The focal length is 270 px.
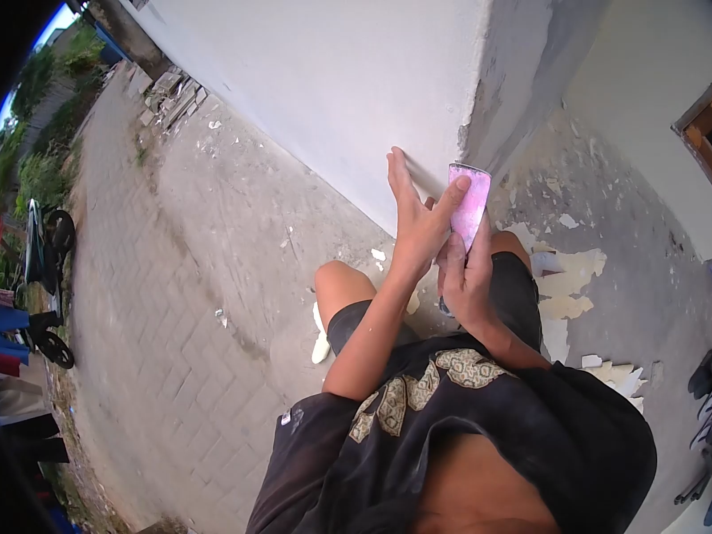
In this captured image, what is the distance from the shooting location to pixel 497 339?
30.3 cm

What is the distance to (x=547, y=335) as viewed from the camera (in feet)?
2.16

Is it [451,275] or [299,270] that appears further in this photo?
[299,270]

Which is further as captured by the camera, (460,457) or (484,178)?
(484,178)

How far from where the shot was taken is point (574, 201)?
0.67 meters

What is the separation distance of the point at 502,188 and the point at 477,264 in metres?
0.61

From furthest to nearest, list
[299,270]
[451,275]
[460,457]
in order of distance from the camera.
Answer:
[299,270] → [451,275] → [460,457]

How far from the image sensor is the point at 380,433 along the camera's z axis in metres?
0.24

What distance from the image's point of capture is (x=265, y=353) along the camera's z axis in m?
0.96

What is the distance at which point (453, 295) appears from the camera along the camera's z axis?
0.29m

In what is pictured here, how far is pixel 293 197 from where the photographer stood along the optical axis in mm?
993

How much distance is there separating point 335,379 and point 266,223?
80.5 cm

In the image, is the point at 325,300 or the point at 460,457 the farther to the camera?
the point at 325,300

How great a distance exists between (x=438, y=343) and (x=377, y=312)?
0.22 meters

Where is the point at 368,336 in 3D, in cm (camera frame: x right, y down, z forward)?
(1.4, 8.2, 31.5)

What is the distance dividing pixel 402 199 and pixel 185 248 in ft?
4.04

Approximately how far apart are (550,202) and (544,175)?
3.69 inches

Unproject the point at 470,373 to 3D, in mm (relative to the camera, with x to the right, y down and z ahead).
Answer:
(128, 123, 278)

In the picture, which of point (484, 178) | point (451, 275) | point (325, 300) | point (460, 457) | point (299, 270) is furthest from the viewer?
point (299, 270)

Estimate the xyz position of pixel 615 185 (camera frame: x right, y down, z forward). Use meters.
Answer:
(0.911, -0.301, 0.610)

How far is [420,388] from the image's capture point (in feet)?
1.04

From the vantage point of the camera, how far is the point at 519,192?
727 mm

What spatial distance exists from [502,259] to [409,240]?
0.43 m
